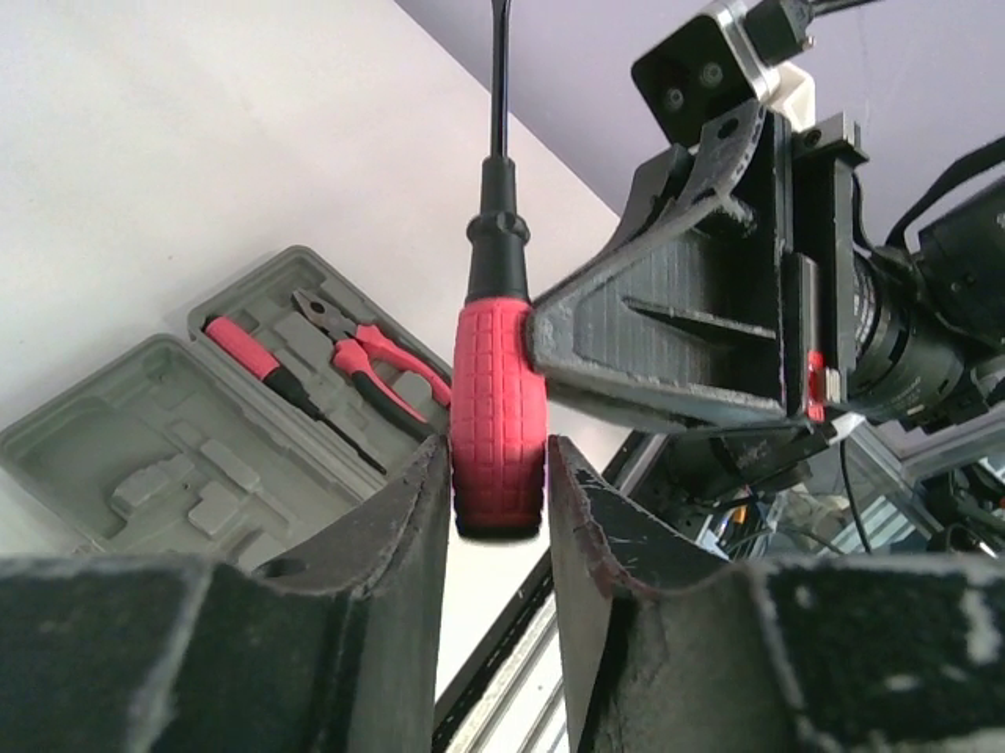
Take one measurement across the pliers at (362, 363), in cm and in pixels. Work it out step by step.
True size ≈ 4.3 cm
Endpoints: (349, 378), (386, 338)
Apparent size = √((386 - 349)² + (378 - 338)²) = 54 px
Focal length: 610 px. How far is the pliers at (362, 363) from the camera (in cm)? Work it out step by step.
Distance = focal length × true size / apparent size = 610 × 4.3 / 54 = 48.6 cm
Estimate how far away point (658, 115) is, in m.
0.246
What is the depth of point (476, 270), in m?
0.152
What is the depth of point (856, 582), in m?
0.033
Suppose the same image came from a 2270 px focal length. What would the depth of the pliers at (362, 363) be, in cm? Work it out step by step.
Distance = focal length × true size / apparent size = 2270 × 4.3 / 54 = 180.8 cm
